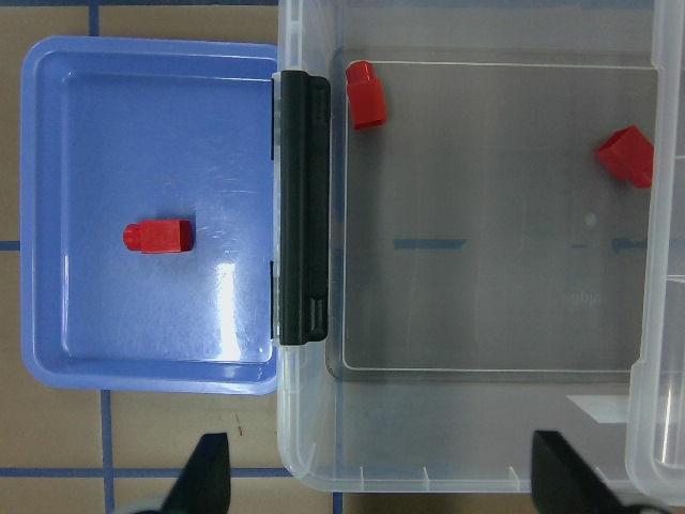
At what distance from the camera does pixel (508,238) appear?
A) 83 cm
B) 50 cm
B
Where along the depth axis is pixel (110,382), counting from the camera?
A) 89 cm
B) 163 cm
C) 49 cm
C
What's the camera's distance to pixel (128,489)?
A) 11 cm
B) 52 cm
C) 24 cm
B
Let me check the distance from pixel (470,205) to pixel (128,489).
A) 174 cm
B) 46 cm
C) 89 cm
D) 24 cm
B
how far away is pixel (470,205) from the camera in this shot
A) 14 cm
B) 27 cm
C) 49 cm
C
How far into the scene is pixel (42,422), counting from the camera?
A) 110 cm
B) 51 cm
B
